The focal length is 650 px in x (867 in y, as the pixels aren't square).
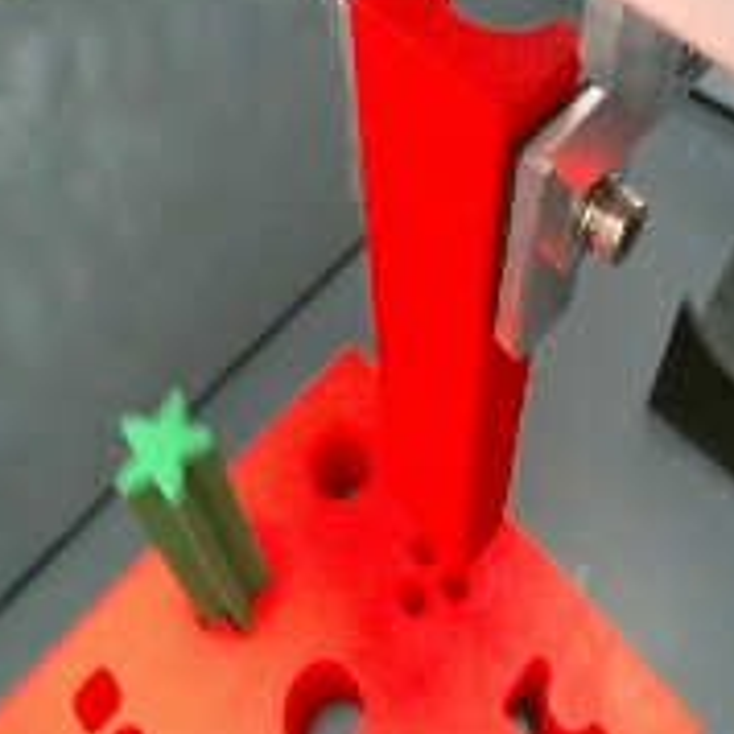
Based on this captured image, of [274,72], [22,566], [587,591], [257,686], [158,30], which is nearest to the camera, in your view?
[257,686]

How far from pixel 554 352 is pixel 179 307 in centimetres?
24.4

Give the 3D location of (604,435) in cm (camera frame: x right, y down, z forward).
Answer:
(14.7, 3.2, 39.1)

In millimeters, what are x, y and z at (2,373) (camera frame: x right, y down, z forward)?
(-204, 3, 374)

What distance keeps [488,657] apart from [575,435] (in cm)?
14.4

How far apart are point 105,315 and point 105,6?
13.8 cm

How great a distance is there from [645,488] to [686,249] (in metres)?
0.157

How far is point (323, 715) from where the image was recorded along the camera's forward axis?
329 mm

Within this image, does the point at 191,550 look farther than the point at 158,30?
No

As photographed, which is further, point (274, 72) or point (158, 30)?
point (274, 72)

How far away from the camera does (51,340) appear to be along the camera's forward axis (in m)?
0.385

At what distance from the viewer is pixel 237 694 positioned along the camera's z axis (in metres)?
0.295

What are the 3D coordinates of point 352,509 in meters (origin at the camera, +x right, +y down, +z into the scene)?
(-0.007, 0.054, 0.330)

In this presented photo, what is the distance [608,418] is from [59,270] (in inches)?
13.23

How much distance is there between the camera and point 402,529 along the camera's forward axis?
32.2cm

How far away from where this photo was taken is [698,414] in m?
0.366

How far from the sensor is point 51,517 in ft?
1.272

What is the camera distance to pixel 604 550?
358 mm

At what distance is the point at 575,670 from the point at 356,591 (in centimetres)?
10.4

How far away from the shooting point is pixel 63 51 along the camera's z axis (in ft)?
1.261

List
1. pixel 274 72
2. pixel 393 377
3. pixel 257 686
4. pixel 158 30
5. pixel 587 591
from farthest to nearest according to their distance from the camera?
pixel 274 72 > pixel 158 30 > pixel 587 591 > pixel 257 686 > pixel 393 377

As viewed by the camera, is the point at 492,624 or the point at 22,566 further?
the point at 22,566

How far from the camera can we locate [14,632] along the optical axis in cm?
37.2
